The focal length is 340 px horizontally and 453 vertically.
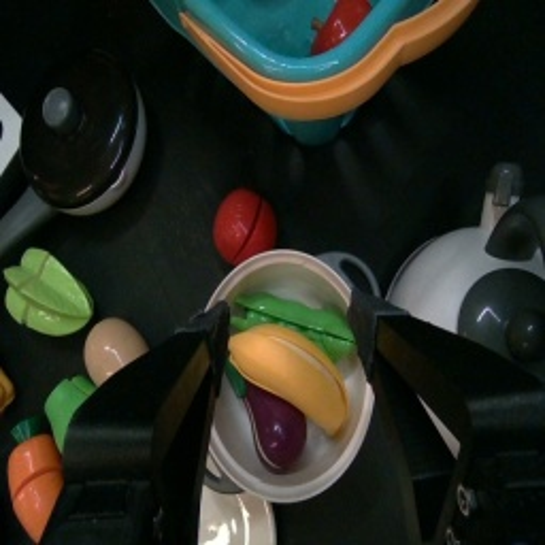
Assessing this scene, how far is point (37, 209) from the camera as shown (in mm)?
308

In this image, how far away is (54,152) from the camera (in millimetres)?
286

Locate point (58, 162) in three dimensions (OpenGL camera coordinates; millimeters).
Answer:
(-185, 70, -284)

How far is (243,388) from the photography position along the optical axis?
0.792 feet

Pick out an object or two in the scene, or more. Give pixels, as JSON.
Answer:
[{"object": "white bowl", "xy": [239, 288]}, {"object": "egg", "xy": [111, 345]}, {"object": "black pan", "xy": [86, 139]}, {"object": "banana", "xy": [294, 375]}, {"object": "white kettle", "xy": [480, 288]}, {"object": "green pepper", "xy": [43, 288]}]

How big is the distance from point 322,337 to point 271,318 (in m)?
0.039

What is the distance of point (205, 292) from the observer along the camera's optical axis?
11.42 inches

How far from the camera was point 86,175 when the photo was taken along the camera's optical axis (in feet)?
0.921

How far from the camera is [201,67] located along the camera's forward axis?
33.0 centimetres

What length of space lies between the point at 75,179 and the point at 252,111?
0.161 m

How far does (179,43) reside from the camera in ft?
1.111

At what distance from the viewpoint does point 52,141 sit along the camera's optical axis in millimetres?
287

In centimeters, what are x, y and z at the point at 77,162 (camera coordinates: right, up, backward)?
(-16.7, 6.9, -28.2)
